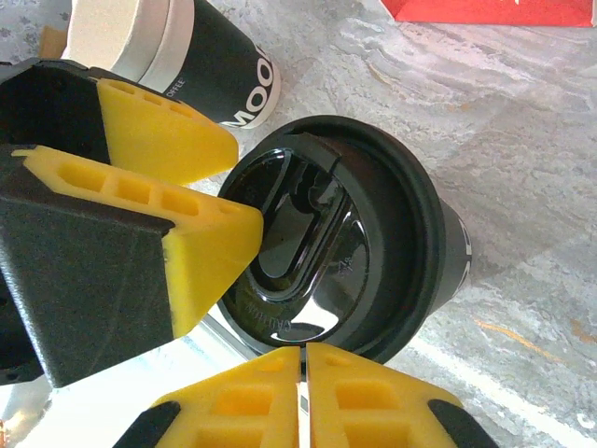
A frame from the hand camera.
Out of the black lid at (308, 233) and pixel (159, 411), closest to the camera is pixel (159, 411).
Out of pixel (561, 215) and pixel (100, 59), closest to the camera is pixel (561, 215).
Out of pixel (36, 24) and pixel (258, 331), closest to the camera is pixel (258, 331).
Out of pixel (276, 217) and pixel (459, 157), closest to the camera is pixel (276, 217).
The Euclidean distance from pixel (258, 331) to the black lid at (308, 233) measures 4 cm.
